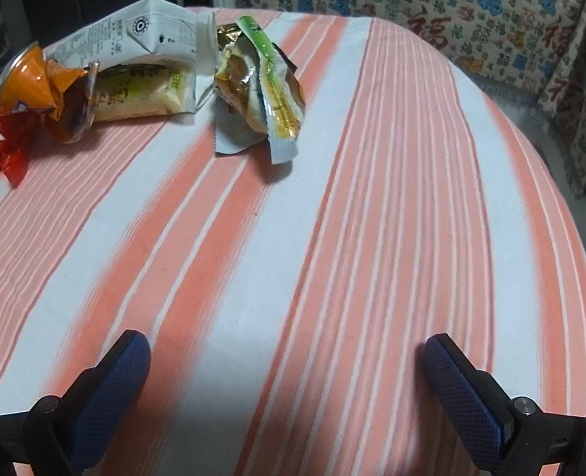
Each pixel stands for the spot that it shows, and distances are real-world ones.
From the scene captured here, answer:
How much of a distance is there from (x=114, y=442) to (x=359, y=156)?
176 millimetres

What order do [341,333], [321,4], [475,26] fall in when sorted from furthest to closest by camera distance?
1. [321,4]
2. [475,26]
3. [341,333]

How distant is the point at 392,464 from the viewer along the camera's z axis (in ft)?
0.288

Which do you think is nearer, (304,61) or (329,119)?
(329,119)

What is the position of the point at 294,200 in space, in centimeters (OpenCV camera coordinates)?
(0.1, -1.7, 15.0)

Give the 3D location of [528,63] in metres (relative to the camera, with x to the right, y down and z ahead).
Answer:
(0.656, -0.485, 0.620)

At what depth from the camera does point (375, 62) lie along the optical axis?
0.241 metres

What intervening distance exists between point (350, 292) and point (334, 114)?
11.9 cm

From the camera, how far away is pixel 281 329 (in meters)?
0.116

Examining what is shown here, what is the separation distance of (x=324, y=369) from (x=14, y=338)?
0.138 meters

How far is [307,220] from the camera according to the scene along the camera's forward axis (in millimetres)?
144

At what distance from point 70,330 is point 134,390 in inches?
1.76

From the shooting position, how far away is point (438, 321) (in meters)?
0.118

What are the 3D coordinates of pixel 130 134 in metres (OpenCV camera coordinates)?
(-0.101, -0.065, 0.176)

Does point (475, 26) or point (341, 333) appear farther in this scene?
point (475, 26)

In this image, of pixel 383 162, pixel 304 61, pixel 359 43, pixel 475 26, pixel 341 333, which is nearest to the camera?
pixel 341 333

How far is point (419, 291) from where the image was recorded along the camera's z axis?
0.125 meters

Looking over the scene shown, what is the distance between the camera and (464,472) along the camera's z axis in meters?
0.083

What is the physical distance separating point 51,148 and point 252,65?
147 millimetres

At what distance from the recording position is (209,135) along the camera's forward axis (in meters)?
0.176

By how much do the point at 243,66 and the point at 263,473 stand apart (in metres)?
0.182

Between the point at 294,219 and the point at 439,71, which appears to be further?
the point at 439,71

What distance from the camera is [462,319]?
11.8 cm
